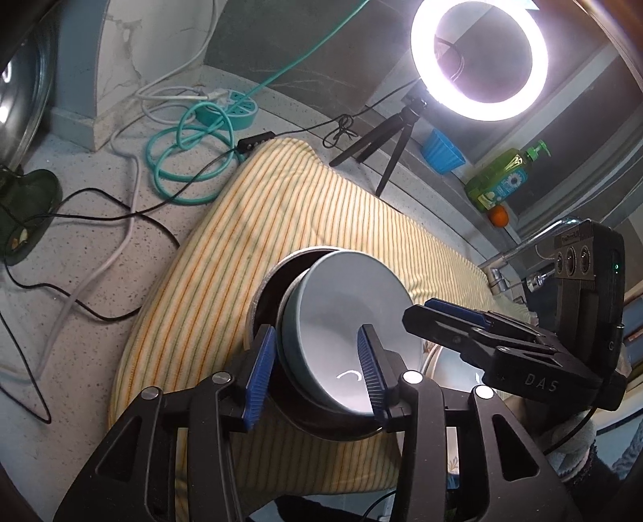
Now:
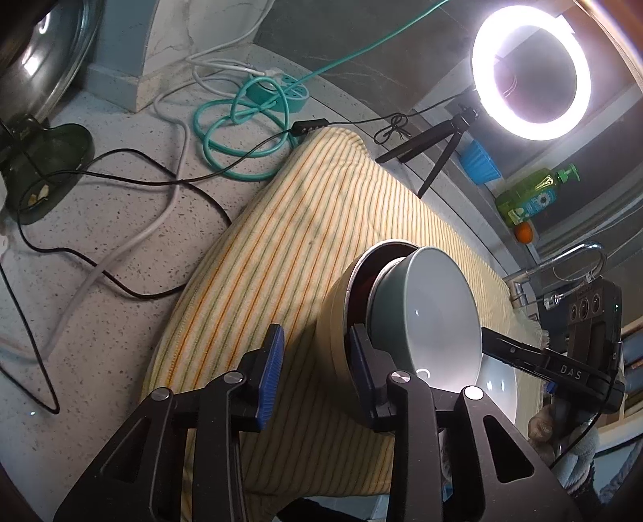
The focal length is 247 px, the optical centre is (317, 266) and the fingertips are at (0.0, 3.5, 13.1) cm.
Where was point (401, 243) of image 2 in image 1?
[318, 250]
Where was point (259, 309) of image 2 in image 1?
[201, 323]
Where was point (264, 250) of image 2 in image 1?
[204, 270]
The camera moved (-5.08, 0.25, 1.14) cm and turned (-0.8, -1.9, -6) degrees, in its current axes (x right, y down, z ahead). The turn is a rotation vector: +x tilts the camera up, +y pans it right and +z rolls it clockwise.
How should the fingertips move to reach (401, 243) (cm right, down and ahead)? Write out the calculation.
Match in image 1: (318, 250)
Lens distortion: small
Corrected for the turn = (318, 250) rotated by (0.8, 1.9, 6) degrees = (328, 247)
Shift in x = 328 - 401 = -73 px
Pixels from centre = 328 - 317 = 11 px
Depth = (focal length * move right - pixels from centre * move ahead) / shift = (247 * (-5.08) - 11 * 1.14) / (-73) = (-1254.76 - 12.54) / (-73) = -1267.3 / (-73) = 17.4 cm
Right of the camera ~ 6.1 cm
Down from the camera ~ -1.7 cm
From the fingertips = (right, down, depth) - fingertips = (6.1, -1.7, 17.4) - (0.0, 3.5, 13.1) = (6.1, -5.2, 4.3) cm
If I closed now, would that point be between the fingertips? no
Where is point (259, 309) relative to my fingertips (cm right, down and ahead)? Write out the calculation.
Match in image 1: (201, 323)
Lens distortion: too large to triangulate
Estimated depth ~ 17.6 cm
Right of the camera = (x - centre x) * depth / focal length = (259 - 317) * 17.6 / 247 = -4.1 cm
Down from the camera = (y - centre y) * depth / focal length = (309 - 266) * 17.6 / 247 = 3.1 cm
From the fingertips = (right, down, depth) - fingertips = (-4.1, 3.1, 17.6) - (0.0, 3.5, 13.1) = (-4.1, -0.4, 4.5) cm
If I closed now, would that point be between the fingertips? no
